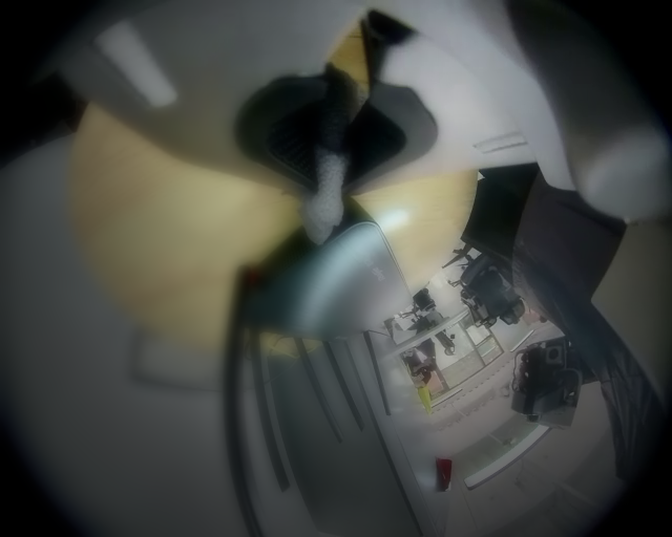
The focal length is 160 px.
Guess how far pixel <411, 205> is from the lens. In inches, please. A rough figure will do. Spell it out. Seven inches.
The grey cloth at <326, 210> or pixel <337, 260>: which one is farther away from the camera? Pixel <337, 260>.
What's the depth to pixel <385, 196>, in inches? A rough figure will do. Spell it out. Six inches.
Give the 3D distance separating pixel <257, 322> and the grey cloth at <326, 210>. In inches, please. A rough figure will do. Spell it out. Six inches.
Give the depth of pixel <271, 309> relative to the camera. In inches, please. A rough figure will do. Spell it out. Six inches.
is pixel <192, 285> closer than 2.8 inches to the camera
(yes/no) No.
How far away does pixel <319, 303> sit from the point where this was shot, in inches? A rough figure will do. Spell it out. Seven inches.
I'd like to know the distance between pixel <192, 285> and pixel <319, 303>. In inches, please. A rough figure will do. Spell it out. Six inches.
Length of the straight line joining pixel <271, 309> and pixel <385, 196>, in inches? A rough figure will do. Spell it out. Six inches.
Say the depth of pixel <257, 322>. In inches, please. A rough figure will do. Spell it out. Six inches.
